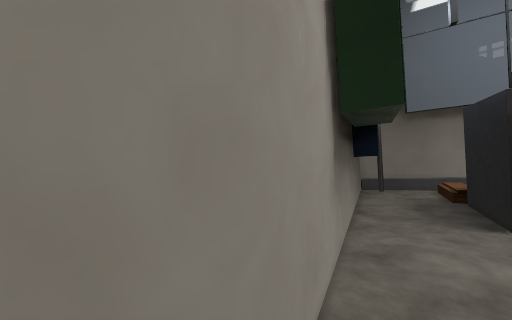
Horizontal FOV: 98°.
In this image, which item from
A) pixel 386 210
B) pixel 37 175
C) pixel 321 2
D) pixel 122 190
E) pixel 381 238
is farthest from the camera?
pixel 386 210

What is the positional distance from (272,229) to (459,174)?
13.120 ft

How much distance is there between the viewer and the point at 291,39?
32.07 inches

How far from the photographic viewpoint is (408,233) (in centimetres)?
176.8

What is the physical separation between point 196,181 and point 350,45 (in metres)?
1.598

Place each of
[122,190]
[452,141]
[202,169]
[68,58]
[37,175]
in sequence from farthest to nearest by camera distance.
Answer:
[452,141] → [202,169] → [122,190] → [68,58] → [37,175]

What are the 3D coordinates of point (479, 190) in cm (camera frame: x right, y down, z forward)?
(212.0, 28.9, 212.9)

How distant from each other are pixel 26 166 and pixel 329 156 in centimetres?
134.6

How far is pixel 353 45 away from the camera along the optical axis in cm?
150.9

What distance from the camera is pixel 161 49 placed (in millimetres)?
303

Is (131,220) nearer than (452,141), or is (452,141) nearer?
(131,220)

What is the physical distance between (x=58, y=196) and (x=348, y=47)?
5.716 ft

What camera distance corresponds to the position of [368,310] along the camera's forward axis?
95.7 cm

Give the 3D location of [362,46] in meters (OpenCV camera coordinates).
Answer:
(0.704, -0.751, 1.484)

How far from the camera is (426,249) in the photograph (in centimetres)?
147.8

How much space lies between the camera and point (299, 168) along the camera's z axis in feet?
2.692

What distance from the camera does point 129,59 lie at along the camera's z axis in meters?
0.262

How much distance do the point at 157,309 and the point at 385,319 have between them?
100.3cm

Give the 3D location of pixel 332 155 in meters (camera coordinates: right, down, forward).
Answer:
(0.499, -0.029, 1.465)

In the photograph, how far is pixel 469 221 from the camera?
6.376 ft

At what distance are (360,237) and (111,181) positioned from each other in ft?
6.202

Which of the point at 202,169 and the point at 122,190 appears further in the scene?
the point at 202,169

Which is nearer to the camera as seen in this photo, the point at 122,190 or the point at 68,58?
the point at 68,58
